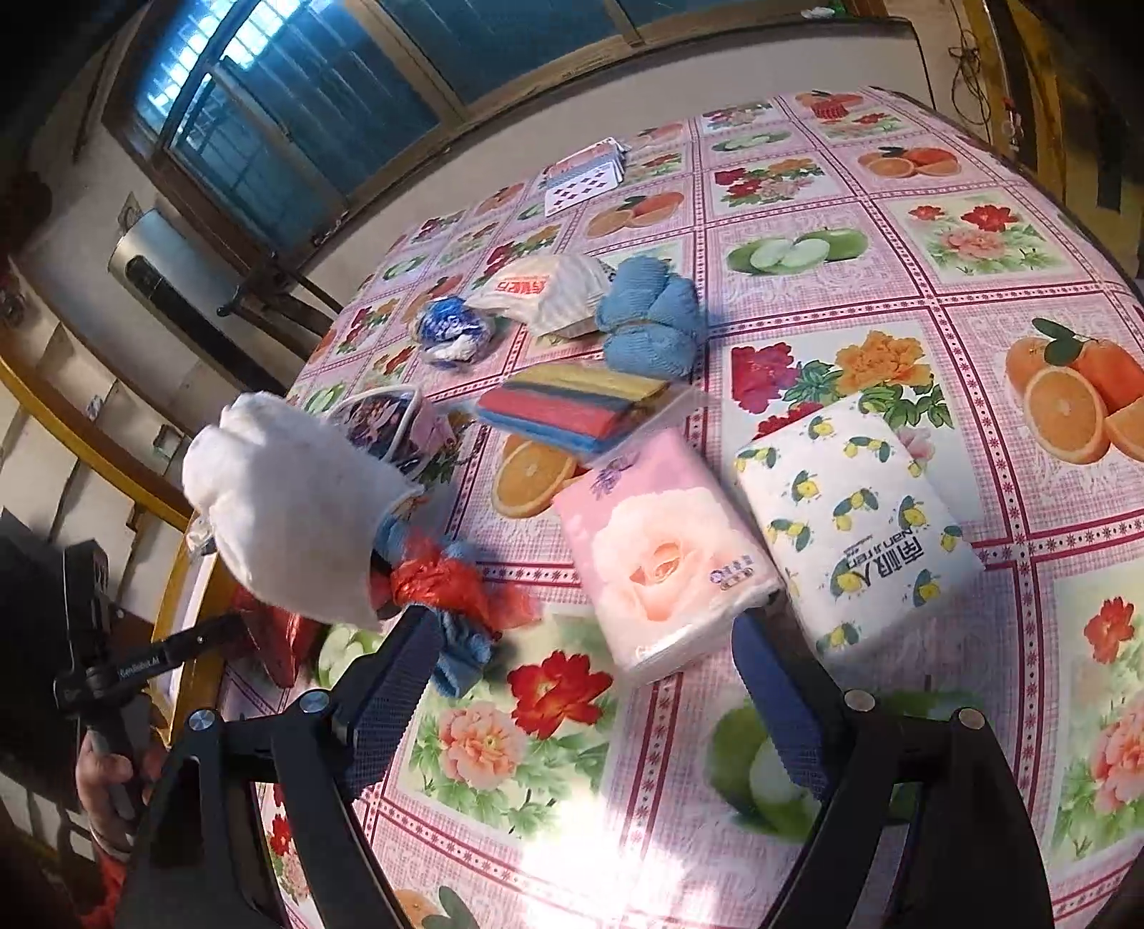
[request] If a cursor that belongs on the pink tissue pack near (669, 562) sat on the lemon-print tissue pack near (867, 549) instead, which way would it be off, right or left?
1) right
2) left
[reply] 1)
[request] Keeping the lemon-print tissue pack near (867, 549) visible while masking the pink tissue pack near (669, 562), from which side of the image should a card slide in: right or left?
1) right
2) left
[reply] 2)
